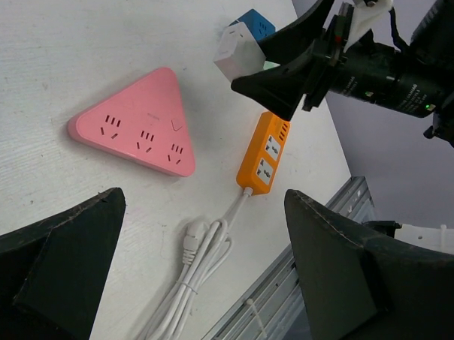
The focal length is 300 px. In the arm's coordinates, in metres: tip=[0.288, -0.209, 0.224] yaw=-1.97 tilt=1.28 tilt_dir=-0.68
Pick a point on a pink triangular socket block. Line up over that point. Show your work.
Pink triangular socket block: at (138, 125)
Going straight down, the gripper lands at: (70, 221)
Error right in the picture ≈ 0.046 m
Error up in the picture ≈ 0.105 m
Picture right, in the arm's axes = (cos(yaw), sin(yaw)) = (cos(-1.97), sin(-1.97)) = (-0.389, -0.921)
Picture up, in the arm's axes = (-sin(yaw), cos(yaw)) = (0.921, -0.389)
Move = error right × picture right + error up × picture up = 0.046 × (-0.389, -0.921) + 0.105 × (0.921, -0.389) = (0.079, -0.083) m
Target = tip + move = (0.288, -0.209) + (0.079, -0.083) = (0.367, -0.292) m
Length of the move = √(0.079² + (-0.083)²) = 0.115 m
Lined up to begin with (within 0.02 m)? 0.115 ≥ 0.02, so no
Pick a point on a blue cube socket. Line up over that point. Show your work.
Blue cube socket: at (257, 24)
Going straight down, the gripper lands at: (70, 221)
Error right in the picture ≈ 0.217 m
Error up in the picture ≈ 0.322 m
Picture right, in the arm's axes = (cos(yaw), sin(yaw)) = (cos(-1.97), sin(-1.97)) = (-0.389, -0.921)
Picture up, in the arm's axes = (-sin(yaw), cos(yaw)) = (0.921, -0.389)
Move = error right × picture right + error up × picture up = 0.217 × (-0.389, -0.921) + 0.322 × (0.921, -0.389) = (0.212, -0.325) m
Target = tip + move = (0.288, -0.209) + (0.212, -0.325) = (0.500, -0.534) m
Length of the move = √(0.212² + (-0.325)²) = 0.388 m
Lined up to begin with (within 0.02 m)? 0.388 ≥ 0.02, so no
